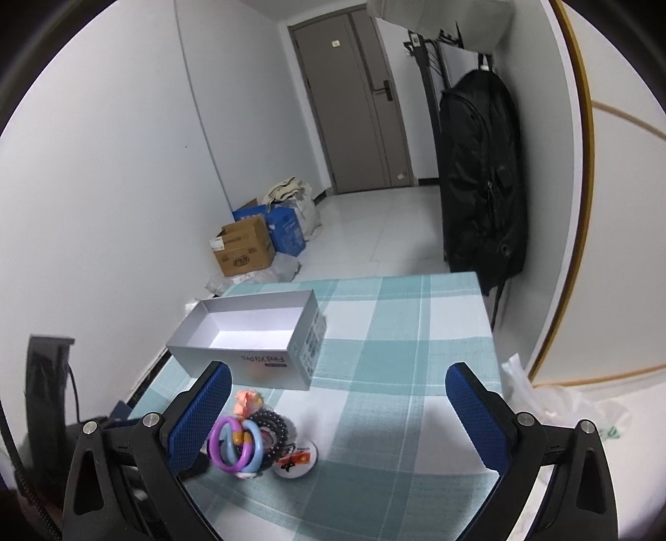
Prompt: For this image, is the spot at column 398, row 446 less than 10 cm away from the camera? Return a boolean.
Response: false

